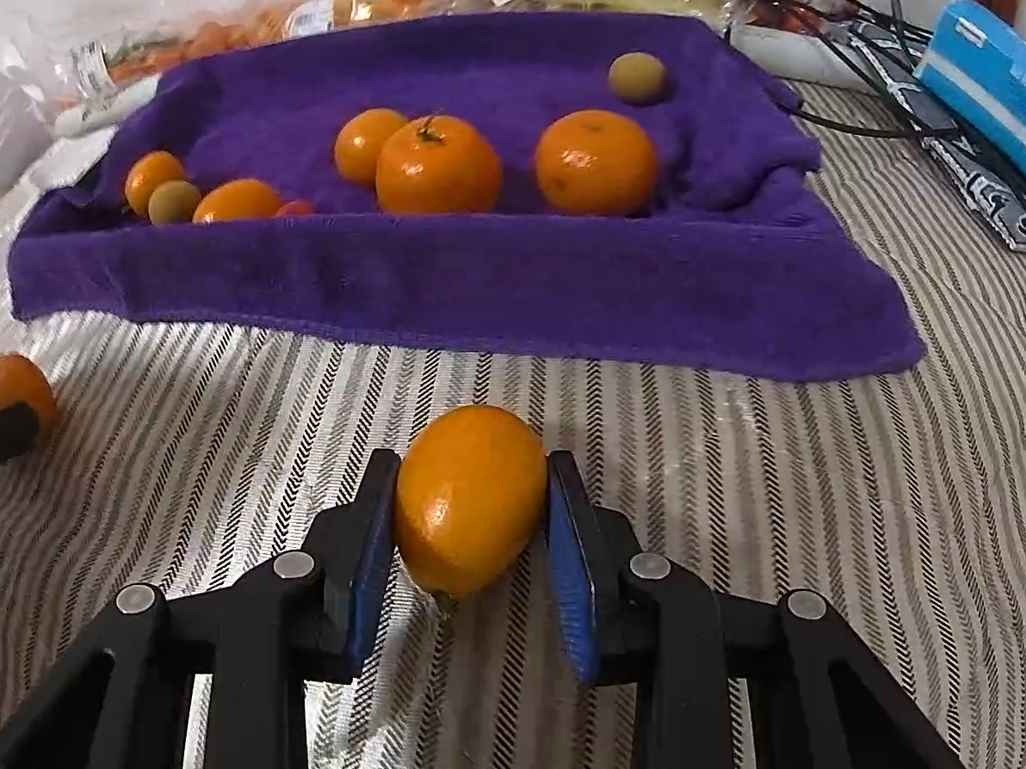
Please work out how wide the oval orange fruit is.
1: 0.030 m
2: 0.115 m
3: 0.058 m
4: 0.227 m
1: 0.030 m
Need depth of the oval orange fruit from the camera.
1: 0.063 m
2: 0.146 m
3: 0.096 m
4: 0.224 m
3: 0.096 m
